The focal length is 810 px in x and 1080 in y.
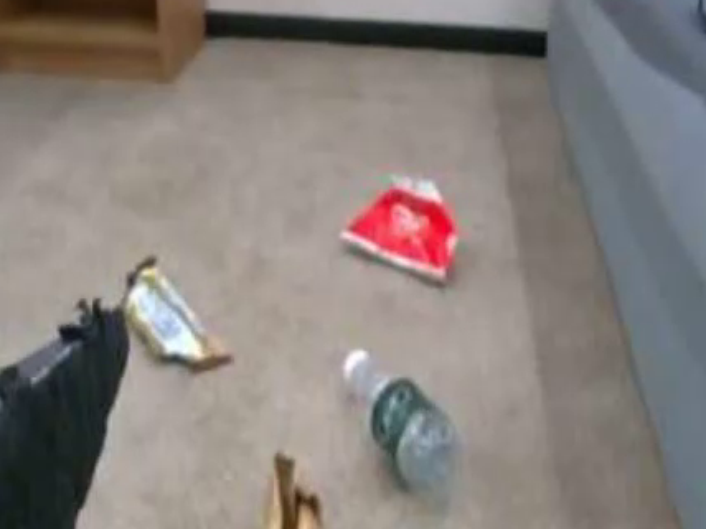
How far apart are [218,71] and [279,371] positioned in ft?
3.174

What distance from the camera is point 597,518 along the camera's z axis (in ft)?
2.397

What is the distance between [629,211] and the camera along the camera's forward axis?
92.1 centimetres

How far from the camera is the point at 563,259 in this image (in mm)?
1125

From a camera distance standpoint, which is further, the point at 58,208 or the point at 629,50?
the point at 58,208

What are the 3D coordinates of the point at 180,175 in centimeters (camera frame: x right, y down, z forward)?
(-27.3, -10.5, 131.3)

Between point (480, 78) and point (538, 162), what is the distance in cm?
40.4

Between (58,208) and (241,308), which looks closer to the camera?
(241,308)

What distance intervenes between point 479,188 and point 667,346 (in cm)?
57.5

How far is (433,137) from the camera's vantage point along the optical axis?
147.6 cm

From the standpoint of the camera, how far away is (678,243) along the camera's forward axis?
734 mm

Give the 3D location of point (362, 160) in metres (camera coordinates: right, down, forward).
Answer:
(0.018, -0.131, 1.383)

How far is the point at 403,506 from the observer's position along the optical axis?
0.739 metres

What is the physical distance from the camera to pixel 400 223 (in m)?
1.099

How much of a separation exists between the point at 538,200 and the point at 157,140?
65.3cm

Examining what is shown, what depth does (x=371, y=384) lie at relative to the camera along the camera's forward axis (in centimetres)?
85.0

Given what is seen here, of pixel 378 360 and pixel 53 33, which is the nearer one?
pixel 378 360

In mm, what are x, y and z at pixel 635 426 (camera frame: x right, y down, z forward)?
(301, 129, 835)

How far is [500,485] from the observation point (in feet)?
2.498

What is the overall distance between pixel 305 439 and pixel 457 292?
315 mm

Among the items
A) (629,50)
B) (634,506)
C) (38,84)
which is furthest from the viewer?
(38,84)

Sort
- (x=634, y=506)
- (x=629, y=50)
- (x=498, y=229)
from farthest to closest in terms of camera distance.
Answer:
(x=498, y=229), (x=629, y=50), (x=634, y=506)

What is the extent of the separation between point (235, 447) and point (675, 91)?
1.593ft
